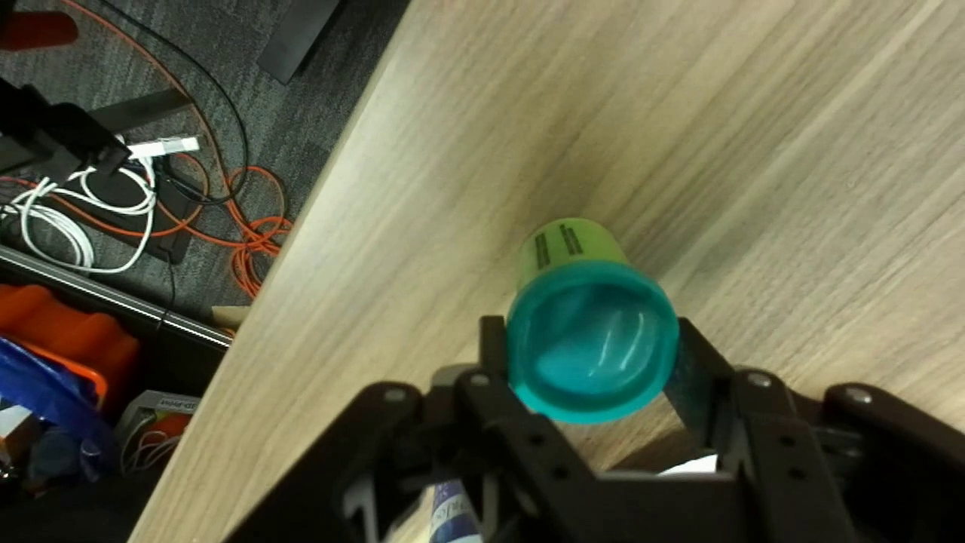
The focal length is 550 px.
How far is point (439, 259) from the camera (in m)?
0.203
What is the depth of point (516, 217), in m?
0.195
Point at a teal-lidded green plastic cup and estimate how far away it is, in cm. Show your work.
Location: (592, 325)
Edges: (511, 307), (677, 342)
Size in the image = sqrt((677 - 511)**2 + (342 - 307)**2) = 170 px
Physical size ~ 4.7 cm
Depth = focal length * physical size / size in the image = 550 * 4.7 / 170 = 15.2 cm
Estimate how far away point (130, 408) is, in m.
1.314
